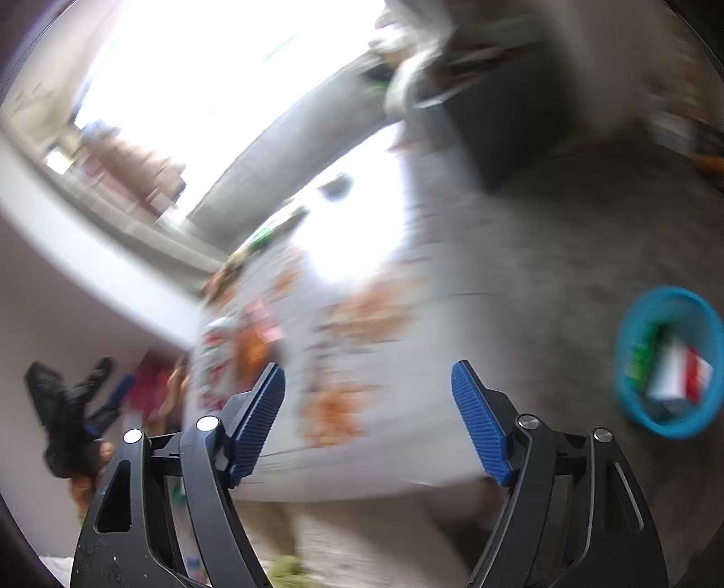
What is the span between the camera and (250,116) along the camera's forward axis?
5.457 ft

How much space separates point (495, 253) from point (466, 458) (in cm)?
72.9

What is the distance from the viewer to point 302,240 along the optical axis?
51.6cm

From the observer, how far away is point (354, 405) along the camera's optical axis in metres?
0.281

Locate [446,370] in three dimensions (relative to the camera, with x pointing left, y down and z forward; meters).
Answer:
(-0.072, 0.063, 0.239)

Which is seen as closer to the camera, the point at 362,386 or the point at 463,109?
the point at 362,386

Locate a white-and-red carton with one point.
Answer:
[674,376]

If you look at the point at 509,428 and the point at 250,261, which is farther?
the point at 250,261

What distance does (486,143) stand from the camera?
28.93 inches

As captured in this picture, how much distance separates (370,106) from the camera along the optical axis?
1.751m

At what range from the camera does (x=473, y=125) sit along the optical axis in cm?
68.4

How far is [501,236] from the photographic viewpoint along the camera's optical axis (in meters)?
0.796

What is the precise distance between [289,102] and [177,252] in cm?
136.1

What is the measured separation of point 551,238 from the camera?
67.8 centimetres

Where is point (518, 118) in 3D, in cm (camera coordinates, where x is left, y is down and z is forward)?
(-50.0, -60.0, 67.1)

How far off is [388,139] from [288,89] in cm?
172.7

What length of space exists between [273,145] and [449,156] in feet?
5.235

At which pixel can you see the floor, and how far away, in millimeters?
(566, 226), 656 millimeters

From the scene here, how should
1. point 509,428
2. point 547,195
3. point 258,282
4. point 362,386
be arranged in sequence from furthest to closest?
point 547,195
point 258,282
point 362,386
point 509,428
